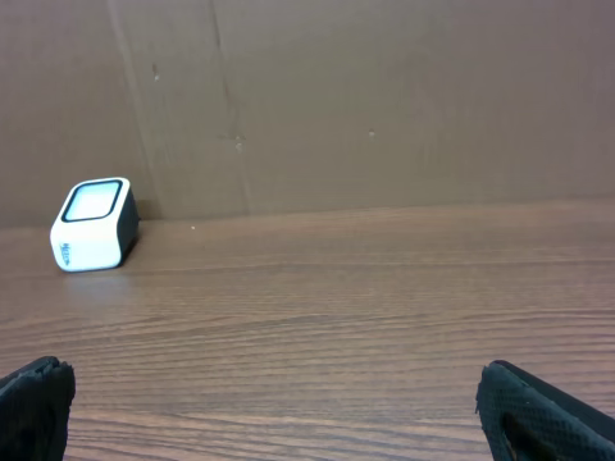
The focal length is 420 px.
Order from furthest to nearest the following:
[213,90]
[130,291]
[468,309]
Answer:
[213,90] → [130,291] → [468,309]

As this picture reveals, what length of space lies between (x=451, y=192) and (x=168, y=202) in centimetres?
43.4

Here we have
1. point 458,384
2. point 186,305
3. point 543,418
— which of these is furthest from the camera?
point 186,305

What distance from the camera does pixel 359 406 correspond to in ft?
1.014

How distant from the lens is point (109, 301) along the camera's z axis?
1.518 feet

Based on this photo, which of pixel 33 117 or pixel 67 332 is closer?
pixel 67 332

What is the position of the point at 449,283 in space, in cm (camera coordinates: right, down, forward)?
(14.6, 5.5, 43.9)

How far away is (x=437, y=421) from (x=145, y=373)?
9.49 inches

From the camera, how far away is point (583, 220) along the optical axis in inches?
20.99

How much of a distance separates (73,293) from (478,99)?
0.565 metres

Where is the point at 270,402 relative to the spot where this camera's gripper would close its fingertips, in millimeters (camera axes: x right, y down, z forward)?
(-23, 98, 223)

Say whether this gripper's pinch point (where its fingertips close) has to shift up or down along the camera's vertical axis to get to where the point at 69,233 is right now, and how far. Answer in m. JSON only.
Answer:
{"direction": "up", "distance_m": 0.030}

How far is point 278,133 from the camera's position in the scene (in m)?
0.593

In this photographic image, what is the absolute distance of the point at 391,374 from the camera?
0.334 meters

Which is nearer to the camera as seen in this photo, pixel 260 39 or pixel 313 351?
pixel 313 351

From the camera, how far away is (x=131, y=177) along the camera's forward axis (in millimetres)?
646

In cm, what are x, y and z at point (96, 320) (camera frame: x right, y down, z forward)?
(-22.6, 9.7, 43.1)

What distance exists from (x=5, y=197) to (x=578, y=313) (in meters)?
0.836

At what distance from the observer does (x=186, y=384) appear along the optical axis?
1.117 ft

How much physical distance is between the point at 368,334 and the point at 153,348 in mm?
201

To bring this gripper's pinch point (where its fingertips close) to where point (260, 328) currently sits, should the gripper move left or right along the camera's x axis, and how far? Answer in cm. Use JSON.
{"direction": "left", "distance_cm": 4.0}

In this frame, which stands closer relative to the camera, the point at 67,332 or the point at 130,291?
the point at 67,332

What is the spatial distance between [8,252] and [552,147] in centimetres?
80.0

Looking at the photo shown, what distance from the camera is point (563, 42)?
512 mm

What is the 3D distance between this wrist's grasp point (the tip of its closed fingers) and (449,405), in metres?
0.252

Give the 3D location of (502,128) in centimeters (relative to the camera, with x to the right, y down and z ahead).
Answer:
(25.7, -13.5, 56.2)

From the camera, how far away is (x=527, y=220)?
21.52 inches
